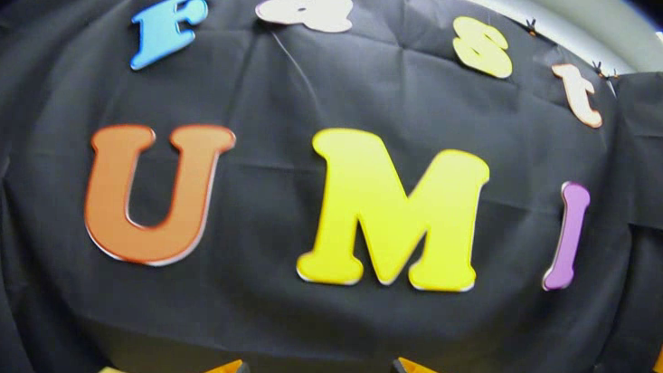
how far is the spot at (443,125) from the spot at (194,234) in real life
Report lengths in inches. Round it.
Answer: approximately 19 inches
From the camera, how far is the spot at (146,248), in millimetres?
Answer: approximately 405 millimetres
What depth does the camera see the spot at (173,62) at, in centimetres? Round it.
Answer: approximately 47 centimetres
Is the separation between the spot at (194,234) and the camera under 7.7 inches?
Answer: no
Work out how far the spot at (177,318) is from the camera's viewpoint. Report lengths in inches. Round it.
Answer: approximately 15 inches
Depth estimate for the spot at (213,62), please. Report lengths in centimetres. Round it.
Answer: approximately 47 centimetres
